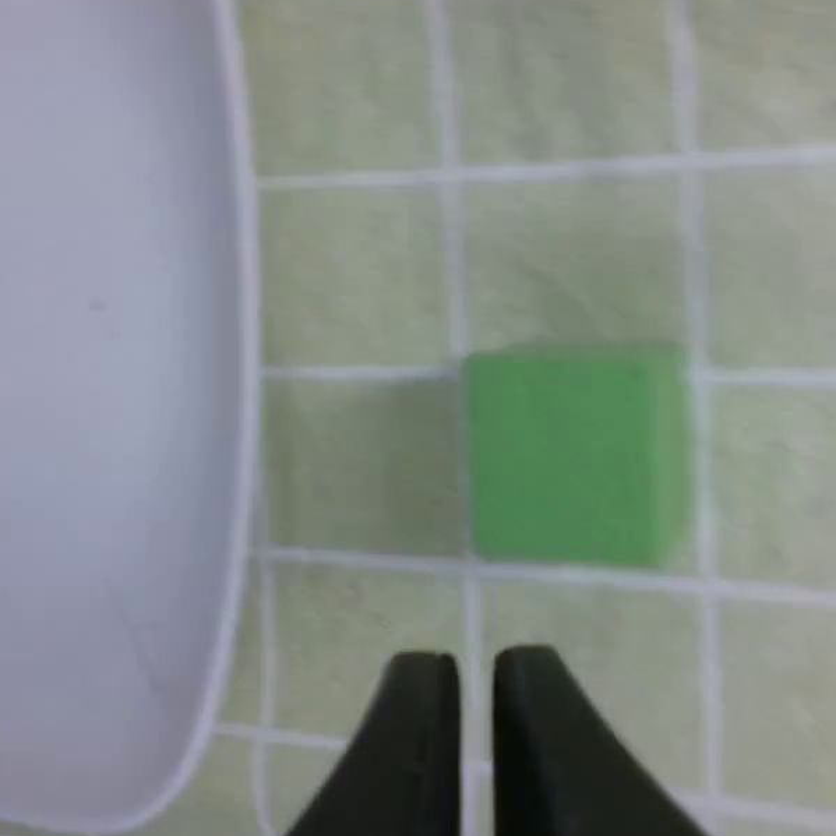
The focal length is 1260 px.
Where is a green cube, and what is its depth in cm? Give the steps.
Position in the image: (574, 408)
Edges: (469, 458), (687, 455)
Size in pixels = sqrt((687 - 469)**2 + (458 - 455)**2) = 218 px
Real size ~ 4.0 cm
Depth = focal length * real size / size in pixels = 1260 * 4.0 / 218 = 23.1 cm
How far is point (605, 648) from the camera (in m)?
0.255
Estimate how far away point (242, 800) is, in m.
0.289
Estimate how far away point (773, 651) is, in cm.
24.3
